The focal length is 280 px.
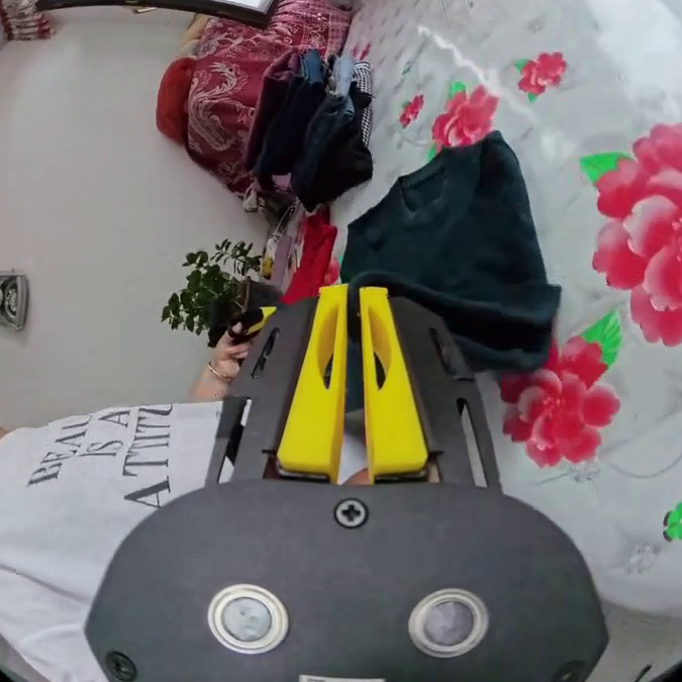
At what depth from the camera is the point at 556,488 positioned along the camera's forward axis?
0.270 metres

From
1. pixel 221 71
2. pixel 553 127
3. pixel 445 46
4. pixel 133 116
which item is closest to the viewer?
pixel 553 127

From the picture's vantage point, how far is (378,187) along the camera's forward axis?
0.716 m

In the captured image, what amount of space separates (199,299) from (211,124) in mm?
973

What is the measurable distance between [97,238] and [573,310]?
2.169m

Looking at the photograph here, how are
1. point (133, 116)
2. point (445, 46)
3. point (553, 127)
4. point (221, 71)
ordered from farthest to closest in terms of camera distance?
point (133, 116) → point (221, 71) → point (445, 46) → point (553, 127)

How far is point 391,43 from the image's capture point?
2.194ft

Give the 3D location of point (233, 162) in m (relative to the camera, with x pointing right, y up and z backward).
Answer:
(-0.695, 1.114, -1.482)

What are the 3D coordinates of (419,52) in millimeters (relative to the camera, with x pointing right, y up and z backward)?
(244, 845, -533)

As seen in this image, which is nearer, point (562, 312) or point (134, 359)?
point (562, 312)

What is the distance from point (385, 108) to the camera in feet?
2.280

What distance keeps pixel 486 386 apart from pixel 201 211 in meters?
1.926

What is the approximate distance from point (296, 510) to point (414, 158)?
72.9cm

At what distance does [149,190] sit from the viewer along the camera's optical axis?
1426 mm

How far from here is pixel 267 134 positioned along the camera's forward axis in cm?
75.1

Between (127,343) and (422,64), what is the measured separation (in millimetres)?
2034

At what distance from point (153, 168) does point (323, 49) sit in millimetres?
1360

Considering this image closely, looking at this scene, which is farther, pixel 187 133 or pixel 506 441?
pixel 187 133

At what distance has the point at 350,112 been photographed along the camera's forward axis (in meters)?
0.678

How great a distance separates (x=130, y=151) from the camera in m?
1.303

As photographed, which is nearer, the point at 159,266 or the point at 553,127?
the point at 553,127

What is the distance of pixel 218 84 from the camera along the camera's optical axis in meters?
0.991

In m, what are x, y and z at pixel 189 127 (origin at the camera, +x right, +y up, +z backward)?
(-0.949, 1.263, -1.254)
